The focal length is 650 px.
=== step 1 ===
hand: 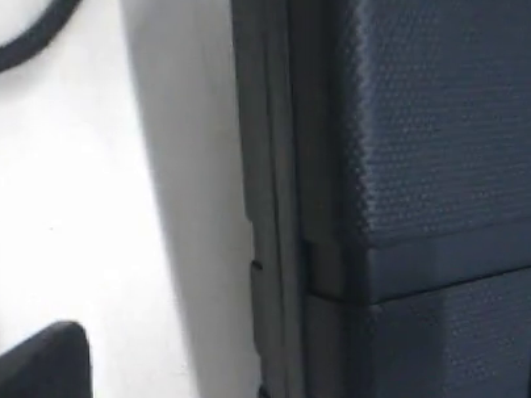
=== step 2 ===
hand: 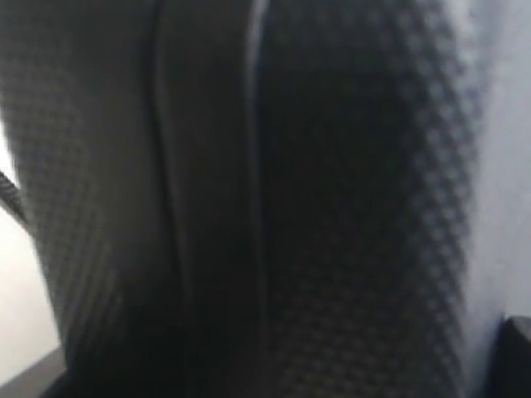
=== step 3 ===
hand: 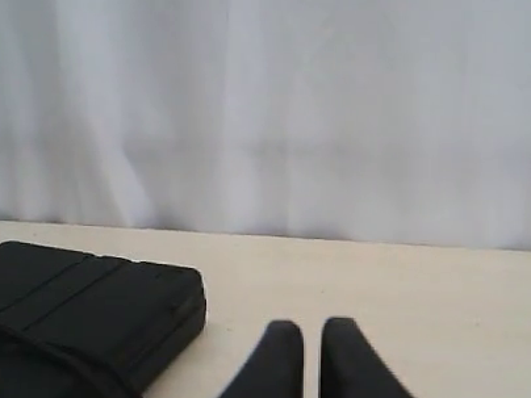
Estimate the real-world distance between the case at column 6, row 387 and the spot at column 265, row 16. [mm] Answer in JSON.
{"value_mm": 447}
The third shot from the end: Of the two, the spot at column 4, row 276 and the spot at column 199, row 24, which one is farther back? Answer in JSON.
{"value": "spot at column 199, row 24"}
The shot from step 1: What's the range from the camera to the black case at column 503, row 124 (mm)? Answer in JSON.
{"value_mm": 138}
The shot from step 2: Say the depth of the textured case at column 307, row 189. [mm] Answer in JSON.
{"value_mm": 68}
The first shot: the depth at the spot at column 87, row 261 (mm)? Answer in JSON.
{"value_mm": 196}
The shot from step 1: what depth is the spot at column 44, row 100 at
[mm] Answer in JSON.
{"value_mm": 199}
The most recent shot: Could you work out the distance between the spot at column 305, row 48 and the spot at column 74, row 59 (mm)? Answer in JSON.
{"value_mm": 270}
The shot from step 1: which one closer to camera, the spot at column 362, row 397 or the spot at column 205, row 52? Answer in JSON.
{"value": "spot at column 362, row 397"}
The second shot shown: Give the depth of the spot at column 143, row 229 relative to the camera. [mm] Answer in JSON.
{"value_mm": 77}
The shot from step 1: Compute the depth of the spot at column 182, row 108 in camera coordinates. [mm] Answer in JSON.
{"value_mm": 220}
